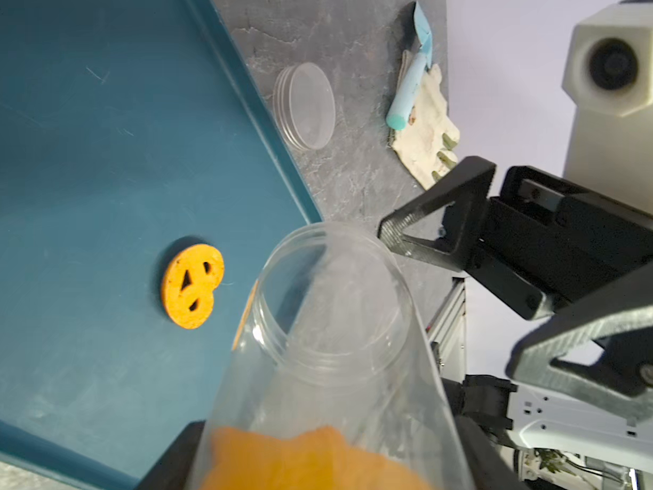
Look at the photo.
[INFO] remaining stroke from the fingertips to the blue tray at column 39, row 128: 0.094 m
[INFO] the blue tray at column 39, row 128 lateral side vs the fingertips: left
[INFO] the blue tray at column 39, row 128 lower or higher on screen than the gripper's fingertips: higher
